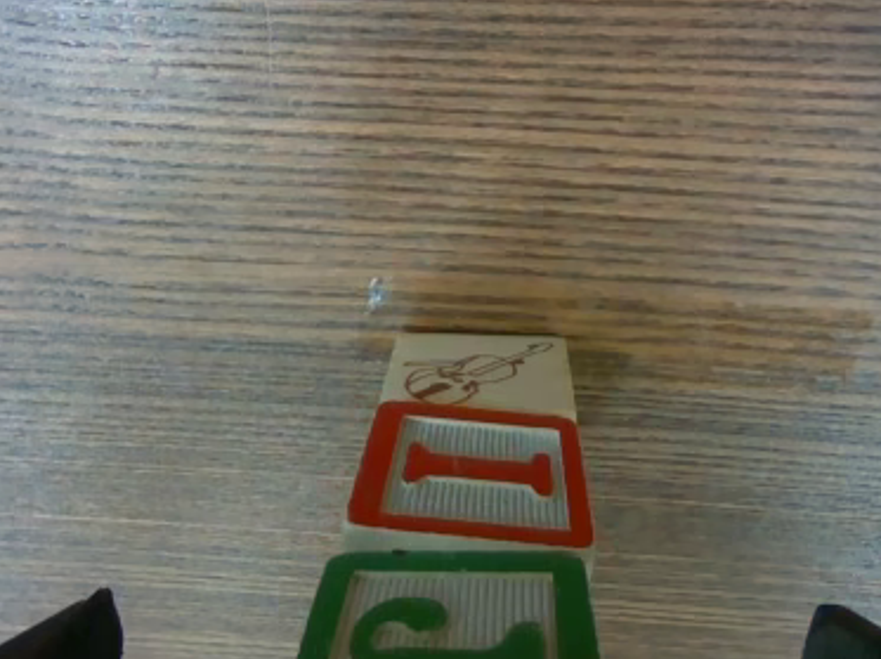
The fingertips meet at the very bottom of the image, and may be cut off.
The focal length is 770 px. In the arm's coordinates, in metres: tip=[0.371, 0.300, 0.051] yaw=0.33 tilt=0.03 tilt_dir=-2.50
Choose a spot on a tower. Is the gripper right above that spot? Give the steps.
Tower: pixel (461, 556)
Going straight down, the gripper lands at: (471, 406)
Gap right in the picture ≈ 0.001 m
Gap up in the picture ≈ 0.015 m (measured parallel to the ground, though from here the point appears below the landing spot)
Picture right, in the arm's axes = (cos(yaw), sin(yaw)) = (cos(0.33), sin(0.33)) = (0.946, 0.324)
Picture up, in the arm's axes = (-sin(yaw), cos(yaw)) = (-0.324, 0.946)
Move = gap right * picture right + gap up * picture up = 0.001 * (0.946, 0.324) + 0.015 * (-0.324, 0.946) = (-0.004, 0.015) m
Goal = tip + move = (0.371, 0.300) + (-0.004, 0.015) = (0.367, 0.315) m
Distance to move = sqrt((-0.004)^2 + 0.015^2) = 0.016 m
Lined up (within 0.02 m)? 0.016 < 0.02, so yes
